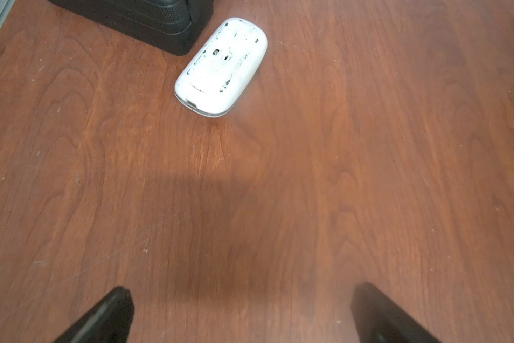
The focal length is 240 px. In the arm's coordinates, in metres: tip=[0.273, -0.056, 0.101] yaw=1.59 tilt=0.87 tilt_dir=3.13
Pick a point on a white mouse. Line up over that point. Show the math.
White mouse: pixel (222, 66)
Spot straight below the gripper: (241, 277)
Offset right in the image ≈ -0.019 m
Offset up in the image ≈ 0.166 m
Image right, in the arm's axes = (cos(yaw), sin(yaw)) = (cos(1.59), sin(1.59)) = (-0.019, 1.000)
Image up, in the arm's axes = (-sin(yaw), cos(yaw)) = (-1.000, -0.019)
Move = offset right × image right + offset up × image up = -0.019 × (-0.019, 1.000) + 0.166 × (-1.000, -0.019) = (-0.166, -0.022) m
New position = tip + move = (0.273, -0.056) + (-0.166, -0.022) = (0.107, -0.078) m
Distance to move = √((-0.166)² + (-0.022)²) = 0.167 m
Already lined up (within 0.02 m)? 0.167 ≥ 0.02, so no
